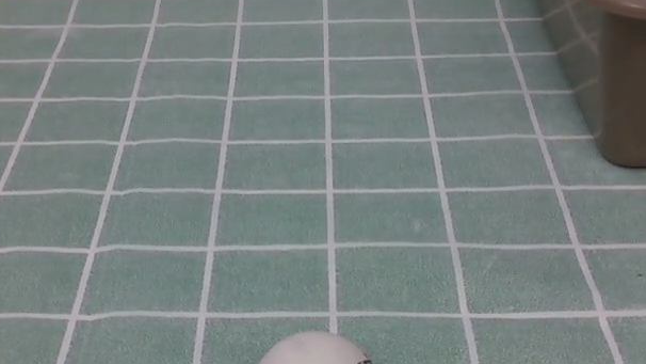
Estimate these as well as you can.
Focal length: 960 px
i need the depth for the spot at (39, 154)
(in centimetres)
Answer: 41.5 centimetres.
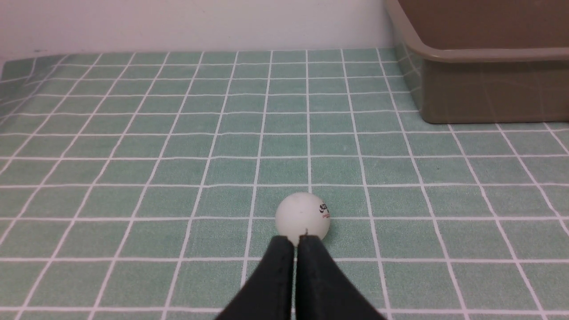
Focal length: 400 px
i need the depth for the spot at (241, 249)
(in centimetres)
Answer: 28.4 centimetres.
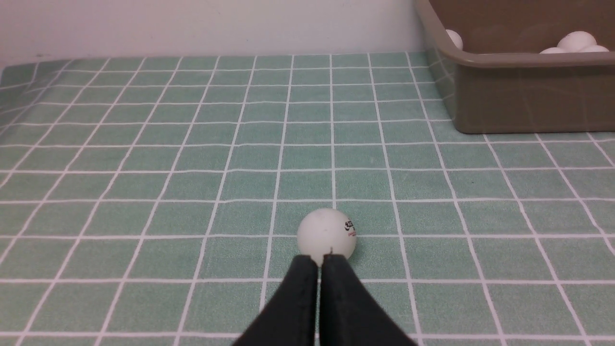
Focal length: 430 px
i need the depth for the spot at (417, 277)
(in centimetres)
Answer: 27.6 centimetres.
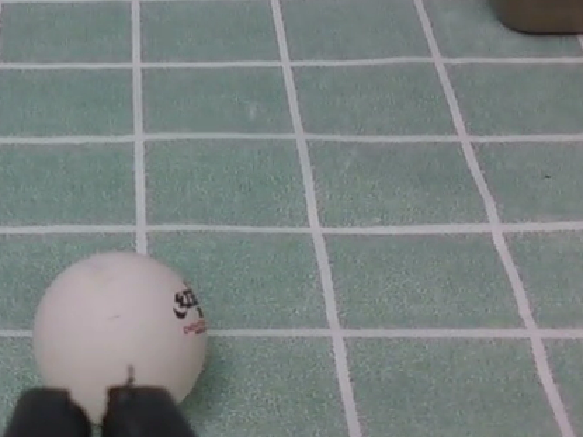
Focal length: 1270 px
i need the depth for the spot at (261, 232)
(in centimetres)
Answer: 33.4 centimetres.
